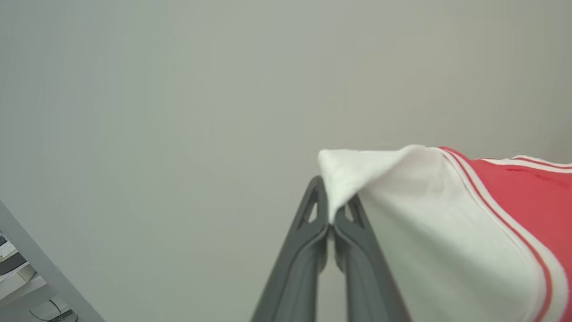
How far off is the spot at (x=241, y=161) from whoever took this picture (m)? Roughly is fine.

0.40 meters

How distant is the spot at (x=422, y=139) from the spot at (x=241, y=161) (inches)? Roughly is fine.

9 inches

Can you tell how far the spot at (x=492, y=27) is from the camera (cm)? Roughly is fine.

35 centimeters

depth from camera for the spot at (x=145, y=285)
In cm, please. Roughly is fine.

43 centimeters

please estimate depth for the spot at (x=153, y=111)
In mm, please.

378 millimeters

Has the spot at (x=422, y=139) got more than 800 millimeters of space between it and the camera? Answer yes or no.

no

